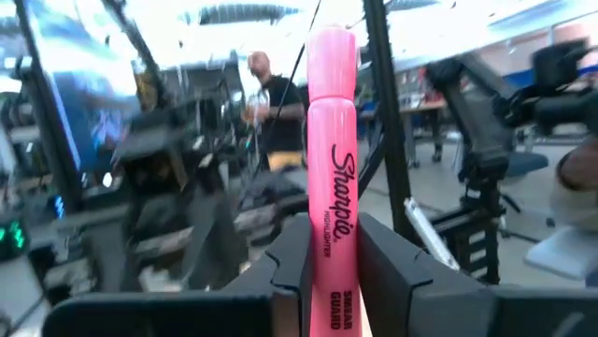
Prompt: How far is the spot at (415, 220) from where the picture was taken (cm)?
Response: The camera is 58.0 cm from the spot at (415, 220).

Prompt: distance camera the pink highlighter located at (333, 160)
I need it in cm.
Response: Maybe 9.4 cm.

Prompt: What distance separates the spot at (401, 154) from the camera (cm)?
Response: About 58.5 cm from the camera.

Prompt: How far away from the viewer does the spot at (322, 69) sit (cm)?
Response: About 9.6 cm.

Prompt: How far is the spot at (528, 162) from where the picture was taken (cm)?
Response: Estimated at 213.2 cm.

